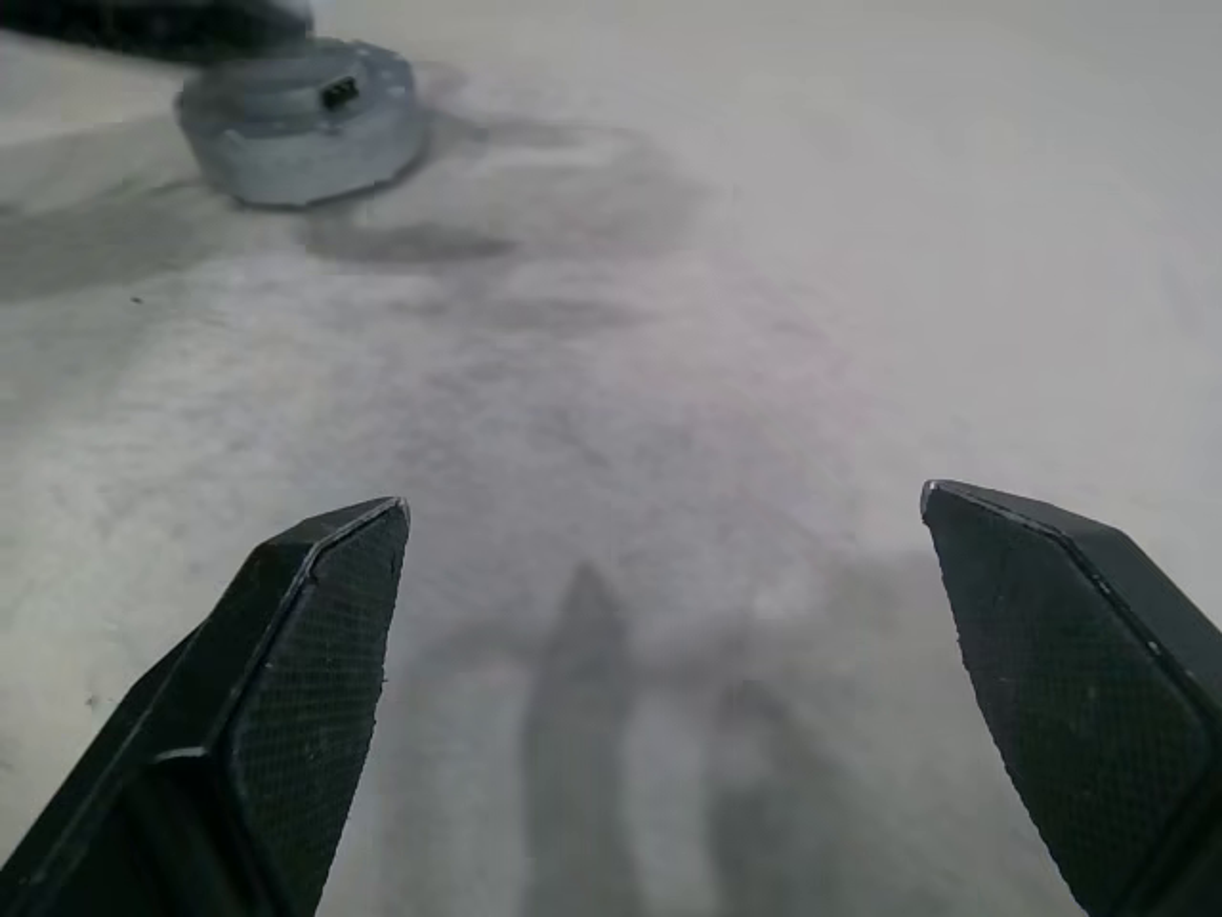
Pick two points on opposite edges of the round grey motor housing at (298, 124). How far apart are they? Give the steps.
True span ≈ 8.5 cm
Endpoints: (193, 154), (415, 91)
Span in pixels = √((415 − 193)² + (154 − 91)²) = 231 px
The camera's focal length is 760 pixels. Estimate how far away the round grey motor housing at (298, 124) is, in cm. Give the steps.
Distance = focal length × true span ÷ span in pixels = 760 × 8.5 ÷ 231 = 28.0 cm
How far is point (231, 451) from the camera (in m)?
0.199
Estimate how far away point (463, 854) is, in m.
0.131
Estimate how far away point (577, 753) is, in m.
0.142
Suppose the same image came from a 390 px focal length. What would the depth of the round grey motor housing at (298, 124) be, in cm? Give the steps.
Distance = focal length × true span ÷ span in pixels = 390 × 8.5 ÷ 231 = 14.4 cm
